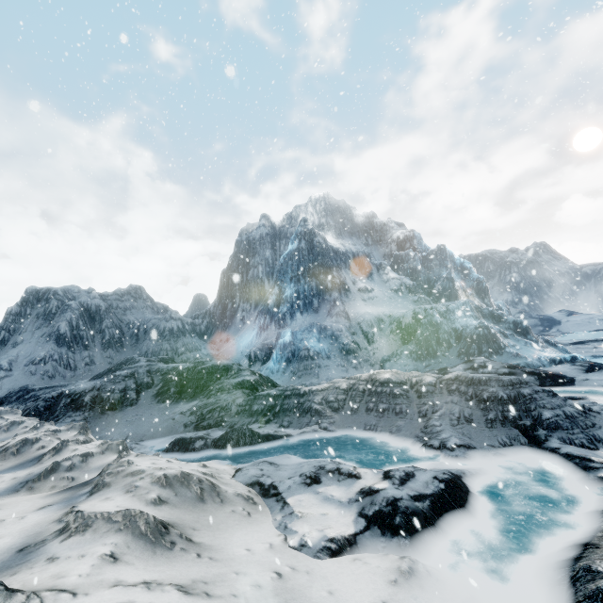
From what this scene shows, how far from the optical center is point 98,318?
30.0 m

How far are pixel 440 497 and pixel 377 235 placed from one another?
4811 cm

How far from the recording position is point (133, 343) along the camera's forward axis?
1221 inches

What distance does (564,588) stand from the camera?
367 centimetres

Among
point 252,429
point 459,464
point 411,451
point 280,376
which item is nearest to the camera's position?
point 459,464

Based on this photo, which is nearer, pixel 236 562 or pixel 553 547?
pixel 236 562

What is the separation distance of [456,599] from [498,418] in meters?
6.09

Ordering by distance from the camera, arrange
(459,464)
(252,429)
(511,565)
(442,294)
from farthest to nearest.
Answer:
(442,294) > (252,429) > (459,464) > (511,565)

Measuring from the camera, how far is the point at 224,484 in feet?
21.2

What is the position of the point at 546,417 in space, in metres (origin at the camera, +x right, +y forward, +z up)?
(6.57, 8.07, -3.11)

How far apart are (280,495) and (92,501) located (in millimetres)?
3343

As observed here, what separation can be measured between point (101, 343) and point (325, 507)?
1198 inches

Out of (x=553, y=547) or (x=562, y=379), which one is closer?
(x=553, y=547)

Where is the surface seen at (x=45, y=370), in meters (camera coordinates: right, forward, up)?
(-21.08, 24.84, -5.71)

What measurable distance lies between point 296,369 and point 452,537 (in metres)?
17.5

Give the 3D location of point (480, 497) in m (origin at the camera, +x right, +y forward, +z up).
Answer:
(3.47, 5.83, -3.80)

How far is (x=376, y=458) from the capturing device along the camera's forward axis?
28.0 ft

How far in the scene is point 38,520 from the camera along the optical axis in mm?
4715

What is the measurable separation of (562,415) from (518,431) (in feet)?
4.12

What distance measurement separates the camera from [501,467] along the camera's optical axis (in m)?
6.97

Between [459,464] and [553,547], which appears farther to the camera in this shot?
[459,464]

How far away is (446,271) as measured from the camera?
40656mm

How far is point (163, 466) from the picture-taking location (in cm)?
641
